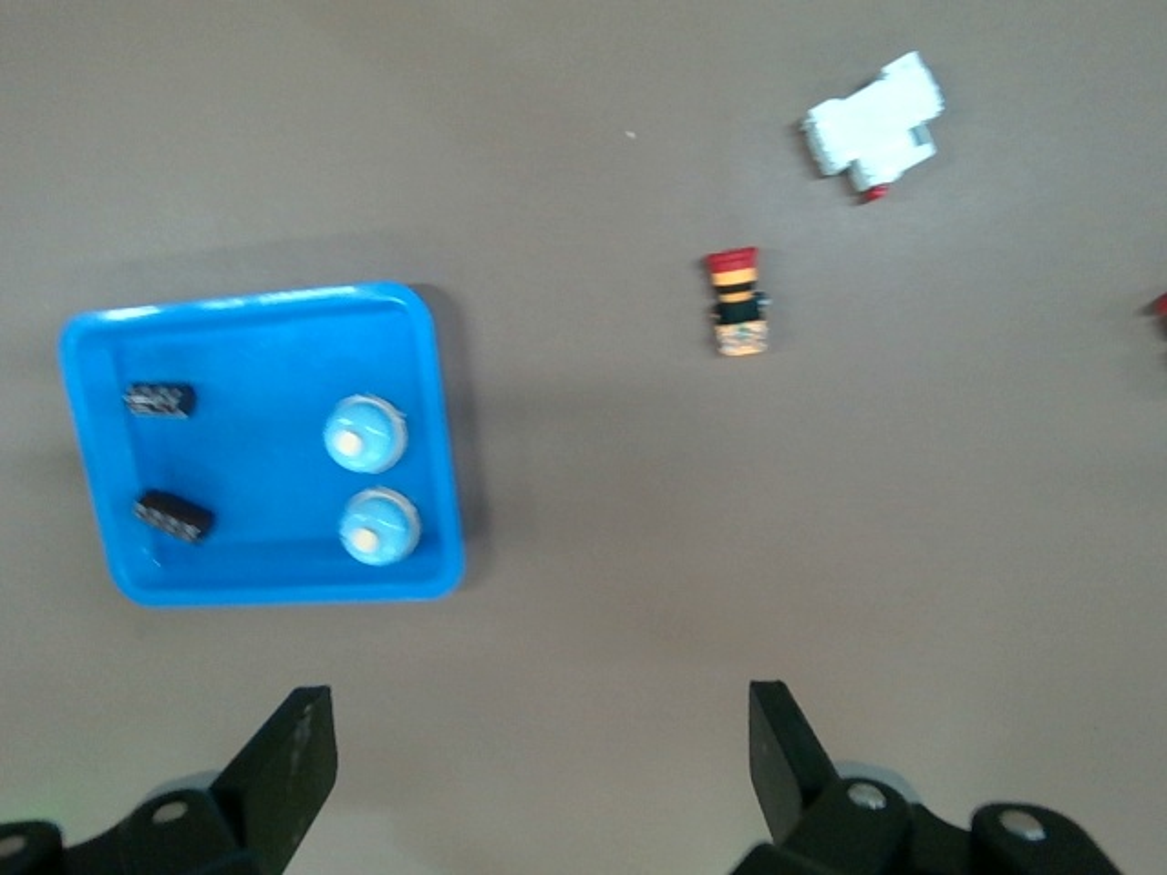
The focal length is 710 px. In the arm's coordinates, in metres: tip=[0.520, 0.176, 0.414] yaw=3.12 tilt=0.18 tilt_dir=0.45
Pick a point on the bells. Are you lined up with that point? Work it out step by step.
Bells: at (360, 432)
Spot straight below the gripper: (650, 413)
Gap right in the picture ≈ -0.227 m
Gap up in the picture ≈ -0.011 m
Picture right, in the arm's axes = (cos(yaw), sin(yaw)) = (cos(3.12), sin(3.12)) = (-1.000, 0.022)
Picture up, in the arm's axes = (-sin(yaw), cos(yaw)) = (-0.022, -1.000)
Move = gap right · picture right + gap up · picture up = -0.227 · (-1.000, 0.022) + (-0.011) · (-0.022, -1.000) = (0.227, 0.006) m
Goal = tip + move = (0.520, 0.176) + (0.227, 0.006) = (0.747, 0.182) m
Distance to move = √(0.227² + 0.006²) = 0.227 m
Lined up (within 0.02 m)? 0.227 ≥ 0.02, so no
